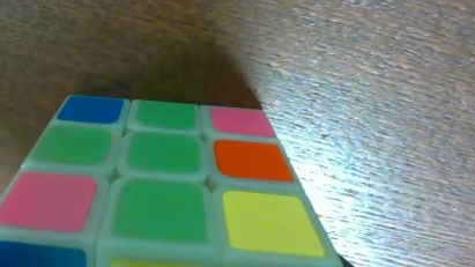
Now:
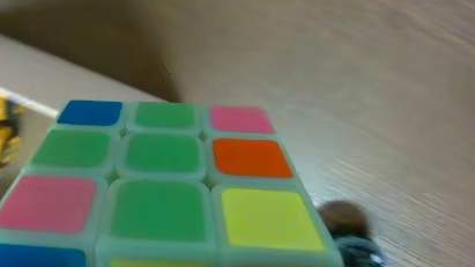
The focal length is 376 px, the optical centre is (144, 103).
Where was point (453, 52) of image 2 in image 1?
out of view
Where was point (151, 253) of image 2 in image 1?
moved
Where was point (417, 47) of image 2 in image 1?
out of view
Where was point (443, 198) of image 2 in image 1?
out of view
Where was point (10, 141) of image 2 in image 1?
out of view
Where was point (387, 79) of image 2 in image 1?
[277, 61]
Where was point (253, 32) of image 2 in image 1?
out of view
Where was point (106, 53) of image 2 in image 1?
out of view
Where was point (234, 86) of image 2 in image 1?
out of view
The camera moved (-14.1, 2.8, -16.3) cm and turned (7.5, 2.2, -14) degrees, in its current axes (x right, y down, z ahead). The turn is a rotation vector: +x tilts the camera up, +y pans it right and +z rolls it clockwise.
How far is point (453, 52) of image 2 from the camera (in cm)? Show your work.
In image 1: out of view, so can't triangulate
Depth ≈ 25.5 cm
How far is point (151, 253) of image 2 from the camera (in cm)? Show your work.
In image 1: it moved, so can't triangulate
Depth ≈ 6.3 cm
